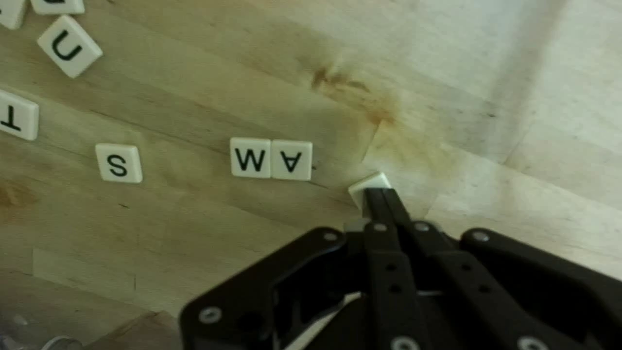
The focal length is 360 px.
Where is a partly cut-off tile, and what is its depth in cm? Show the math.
Pixel: (18, 108)
Edge pixels: (19, 96), (19, 136)
Apparent size = 136 - 96 = 40 px
Actual size ≈ 1.9 cm
Depth = focal length · actual size / apparent size = 360 · 1.9 / 40 = 17.1 cm
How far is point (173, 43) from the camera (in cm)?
14.7
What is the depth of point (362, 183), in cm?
17.2
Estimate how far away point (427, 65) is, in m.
0.146
